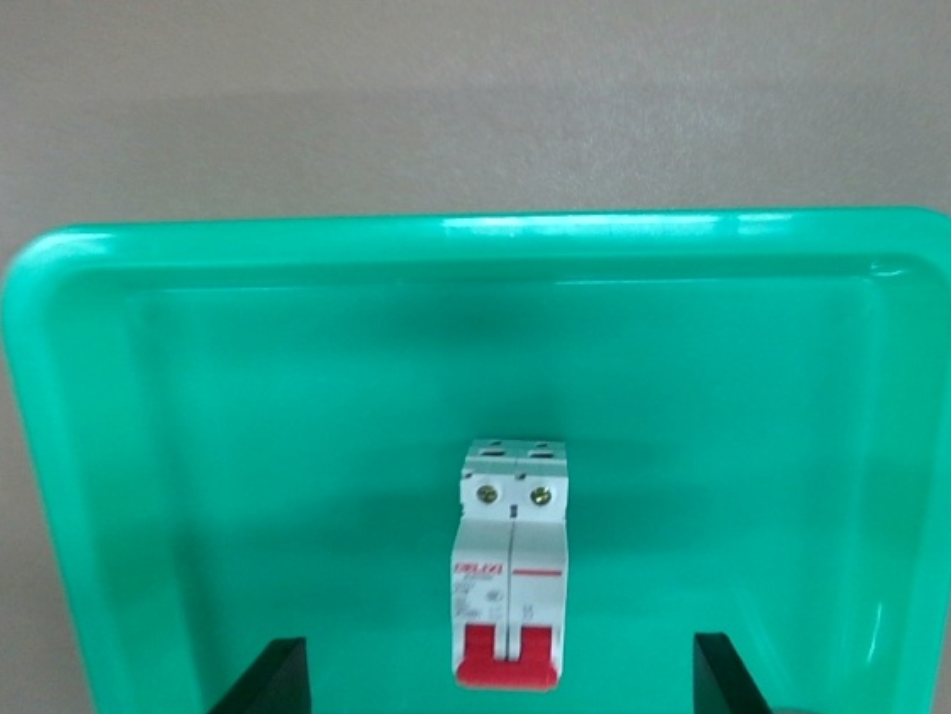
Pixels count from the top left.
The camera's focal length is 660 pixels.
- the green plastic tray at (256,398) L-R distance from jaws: Left 10 cm.
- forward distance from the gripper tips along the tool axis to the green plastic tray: 10 cm.
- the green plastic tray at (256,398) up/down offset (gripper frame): Up 5 cm.
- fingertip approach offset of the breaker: 4 cm.
